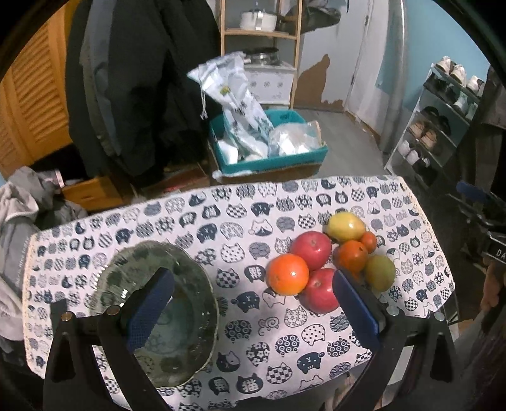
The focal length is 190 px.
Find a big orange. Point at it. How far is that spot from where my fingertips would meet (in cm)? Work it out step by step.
Where the fingertips would meet: at (251, 263), depth ≈ 13.1 cm
Big orange: at (287, 274), depth ≈ 27.2 cm
Forward = object depth − fingertip depth = 27.2 − 13.1 = 14.1 cm
Right of the fingertips ≈ 5.3 cm
Down from the fingertips ≈ 5.5 cm
Total distance = √(forward² + right² + down²) = √(14.1² + 5.3² + 5.5²) = 16.0 cm
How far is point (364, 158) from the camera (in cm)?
119.9
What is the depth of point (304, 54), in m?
1.13
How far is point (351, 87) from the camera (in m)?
1.40
